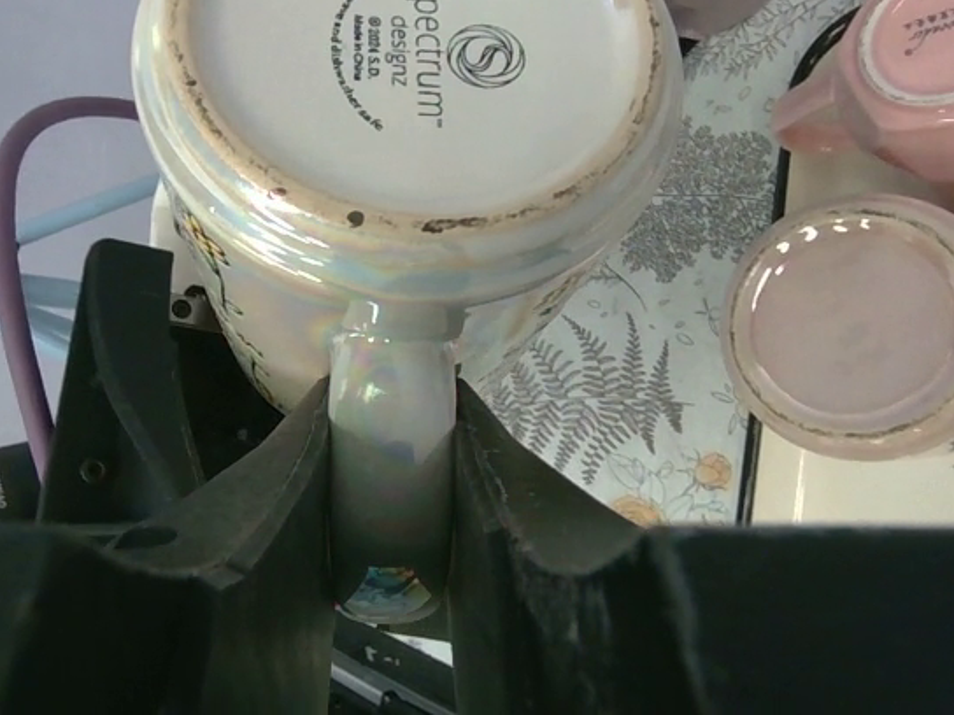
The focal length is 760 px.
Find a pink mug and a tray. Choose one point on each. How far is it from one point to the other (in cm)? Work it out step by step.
Pink mug: at (882, 311), depth ≈ 22.9 cm
Tray: at (800, 486), depth ≈ 34.4 cm
Offset in the image plane ≈ 8.9 cm
Depth offset = 34.4 - 22.9 = 11.5 cm
Total distance = √(offset in the image plane² + depth offset²) = √(8.9² + 11.5²) = 14.5 cm
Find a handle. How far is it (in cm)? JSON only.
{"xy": [391, 381], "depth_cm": 11.1}
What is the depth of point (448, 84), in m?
0.11
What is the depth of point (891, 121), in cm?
23.9
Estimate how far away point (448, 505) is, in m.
0.11
